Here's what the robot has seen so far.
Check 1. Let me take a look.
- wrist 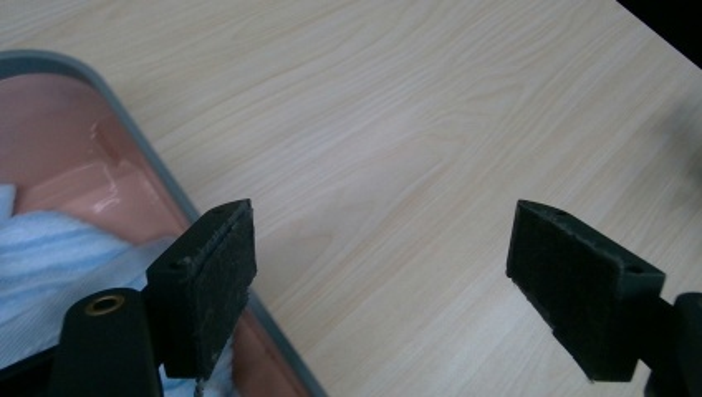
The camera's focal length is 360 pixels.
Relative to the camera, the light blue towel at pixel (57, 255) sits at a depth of 20 cm.
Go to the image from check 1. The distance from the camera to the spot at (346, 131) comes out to 29 cm.
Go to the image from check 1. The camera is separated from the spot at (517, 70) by 35 cm.
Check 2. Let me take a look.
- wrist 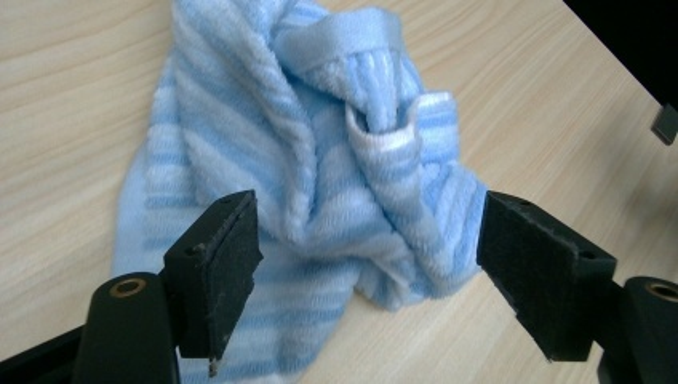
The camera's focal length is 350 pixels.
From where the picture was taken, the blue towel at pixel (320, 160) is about 13 cm away.
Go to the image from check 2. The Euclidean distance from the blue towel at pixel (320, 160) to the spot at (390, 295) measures 7 cm.
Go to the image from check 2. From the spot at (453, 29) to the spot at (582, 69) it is 13 cm.
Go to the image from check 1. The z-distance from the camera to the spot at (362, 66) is 32 cm.
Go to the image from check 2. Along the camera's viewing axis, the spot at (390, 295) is 16 cm out.
